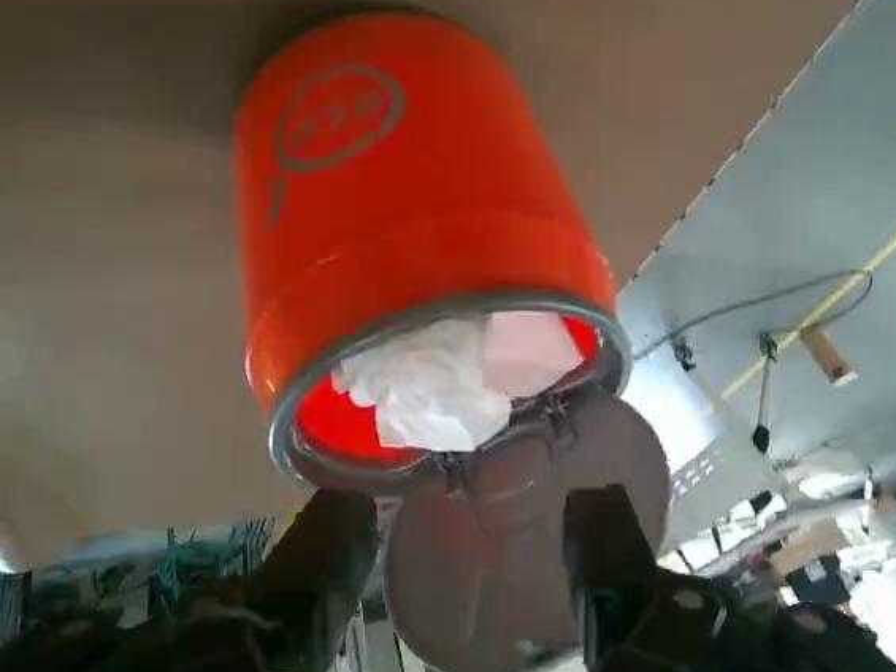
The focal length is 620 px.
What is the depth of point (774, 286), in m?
2.155
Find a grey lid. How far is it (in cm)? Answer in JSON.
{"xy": [478, 595], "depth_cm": 26.2}
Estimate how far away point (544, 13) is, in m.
0.358
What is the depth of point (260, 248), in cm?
26.0
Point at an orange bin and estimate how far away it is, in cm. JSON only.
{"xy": [406, 202], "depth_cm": 23.5}
